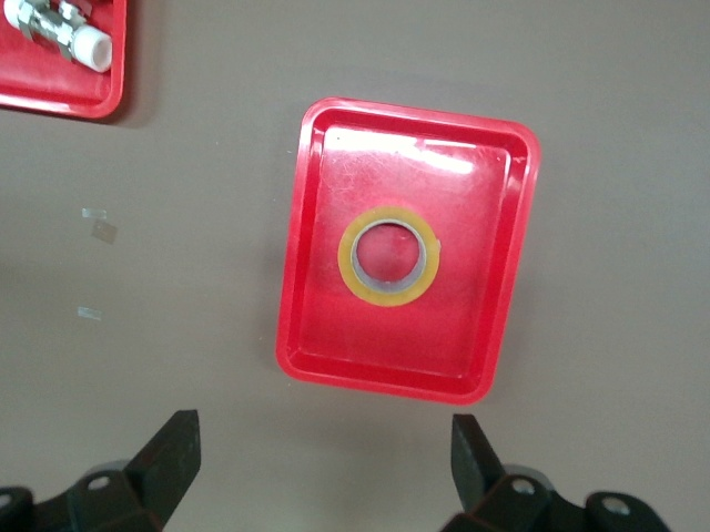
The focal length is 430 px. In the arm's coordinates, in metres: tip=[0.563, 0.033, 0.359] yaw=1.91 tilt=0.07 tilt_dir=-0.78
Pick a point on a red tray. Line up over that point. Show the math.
Red tray: at (459, 172)
Going straight down, the gripper lands at: (364, 274)
Gap right in the image ≈ 0.111 m
Gap up in the image ≈ 0.119 m
Image right, in the arm's axes = (cos(yaw), sin(yaw)) = (cos(1.91), sin(1.91)) = (-0.333, 0.943)
Image up, in the arm's axes = (-sin(yaw), cos(yaw)) = (-0.943, -0.333)
Move = gap right × image right + gap up × image up = 0.111 × (-0.333, 0.943) + 0.119 × (-0.943, -0.333) = (-0.149, 0.065) m
Target = tip + move = (0.563, 0.033) + (-0.149, 0.065) = (0.414, 0.098) m
Length of the move = √((-0.149)² + 0.065²) = 0.163 m
Lined up before moving (within 0.02 m)? 0.163 ≥ 0.02, so no
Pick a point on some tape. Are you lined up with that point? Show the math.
Tape: at (381, 293)
Going straight down, the gripper lands at: (364, 274)
Gap right in the image ≈ 0.019 m
Gap up in the image ≈ -0.021 m
Image right, in the arm's axes = (cos(yaw), sin(yaw)) = (cos(1.91), sin(1.91)) = (-0.333, 0.943)
Image up, in the arm's axes = (-sin(yaw), cos(yaw)) = (-0.943, -0.333)
Move = gap right × image right + gap up × image up = 0.019 × (-0.333, 0.943) + (-0.021) × (-0.943, -0.333) = (0.013, 0.025) m
Target = tip + move = (0.563, 0.033) + (0.013, 0.025) = (0.576, 0.058) m
Length of the move = √(0.013² + 0.025²) = 0.028 m
Lined up (within 0.02 m)? 0.028 ≥ 0.02, so no
